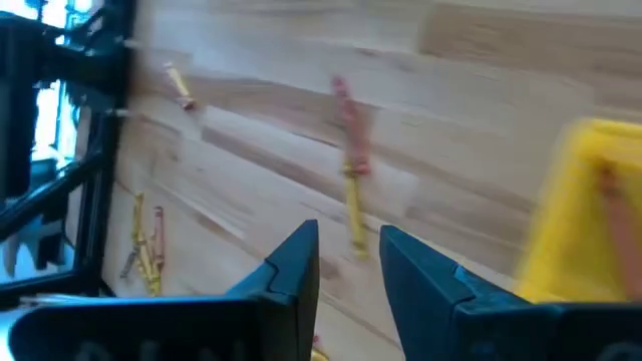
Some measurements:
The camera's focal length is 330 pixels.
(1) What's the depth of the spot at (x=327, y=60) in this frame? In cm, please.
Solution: 29.6
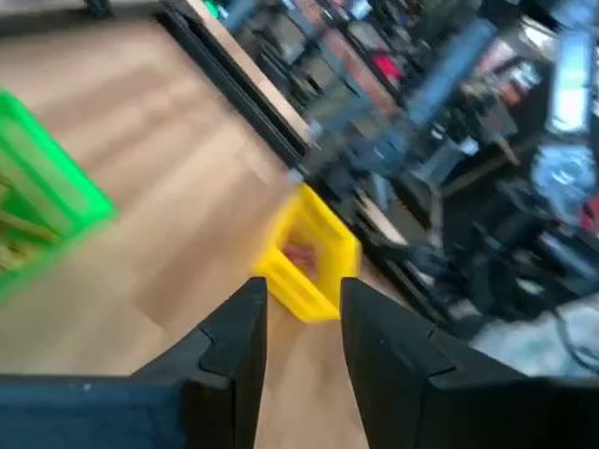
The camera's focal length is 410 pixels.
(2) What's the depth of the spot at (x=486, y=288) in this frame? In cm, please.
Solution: 54.6
